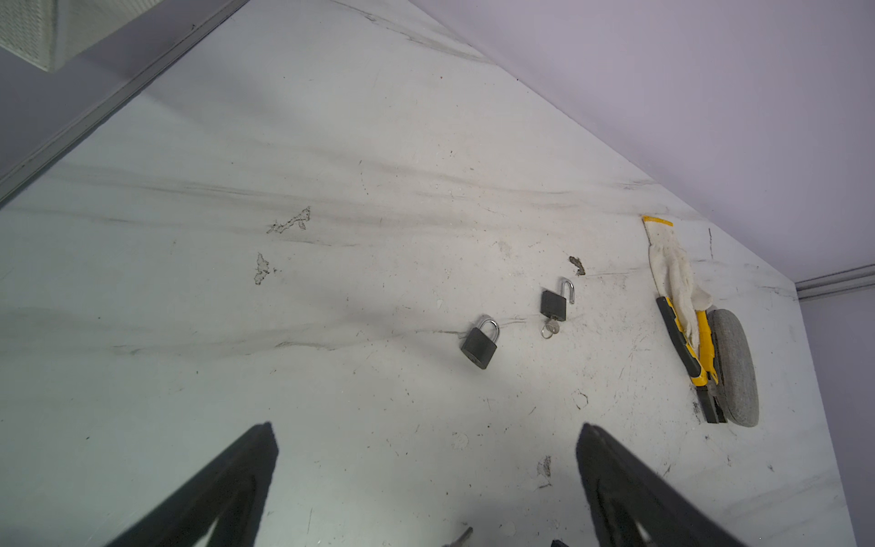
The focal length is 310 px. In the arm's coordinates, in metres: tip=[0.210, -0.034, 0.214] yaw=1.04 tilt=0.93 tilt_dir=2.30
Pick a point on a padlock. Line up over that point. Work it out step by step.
Padlock: pixel (478, 348)
Spot straight below the gripper: (340, 424)
Gap right in the picture ≈ 0.135 m
Gap up in the picture ≈ 0.065 m
Picture right, in the arm's axes = (cos(yaw), sin(yaw)) = (cos(1.04), sin(1.04)) = (0.506, 0.862)
Picture up, in the arm's axes = (-sin(yaw), cos(yaw)) = (-0.862, 0.506)
Move = gap right * picture right + gap up * picture up = 0.135 * (0.506, 0.862) + 0.065 * (-0.862, 0.506) = (0.012, 0.149) m
New position = tip + move = (0.210, -0.034) + (0.012, 0.149) = (0.222, 0.115) m
Distance to move = sqrt(0.012^2 + 0.149^2) = 0.149 m
Lined up already (within 0.02 m)? 0.149 >= 0.02, so no
